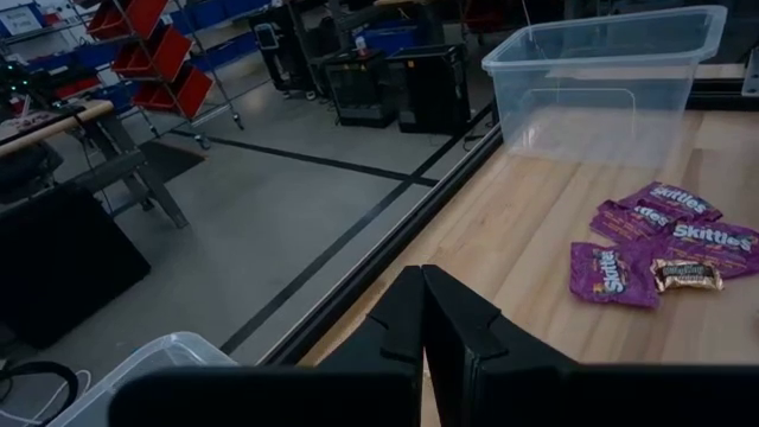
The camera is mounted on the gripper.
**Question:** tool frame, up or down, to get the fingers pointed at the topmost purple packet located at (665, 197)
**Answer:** down

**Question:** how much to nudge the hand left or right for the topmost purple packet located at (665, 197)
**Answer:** right by 305mm

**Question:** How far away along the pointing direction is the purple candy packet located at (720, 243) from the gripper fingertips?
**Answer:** 236mm

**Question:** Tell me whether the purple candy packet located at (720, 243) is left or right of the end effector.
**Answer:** right

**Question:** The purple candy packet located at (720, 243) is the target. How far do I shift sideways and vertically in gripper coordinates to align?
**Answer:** right by 311mm, down by 92mm

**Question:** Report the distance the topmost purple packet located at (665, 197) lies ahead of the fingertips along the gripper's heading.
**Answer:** 310mm

